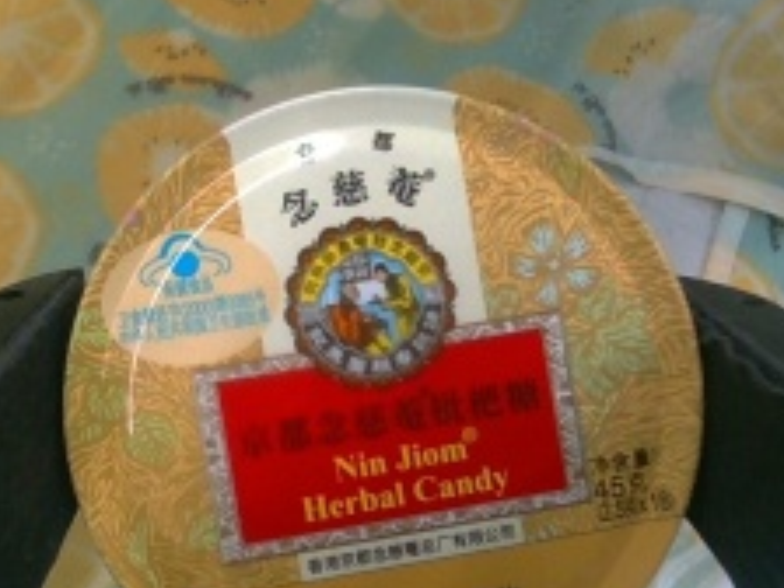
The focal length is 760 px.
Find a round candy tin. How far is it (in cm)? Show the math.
Pixel: (383, 365)
Edge pixels: (68, 406), (698, 406)
Apparent size = 698 - 68 = 630 px
Physical size ~ 6.5 cm
Distance from the camera = focal length * physical size / apparent size = 760 * 6.5 / 630 = 7.8 cm
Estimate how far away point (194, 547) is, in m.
0.077
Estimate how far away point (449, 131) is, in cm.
7.7
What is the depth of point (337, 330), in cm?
7.7
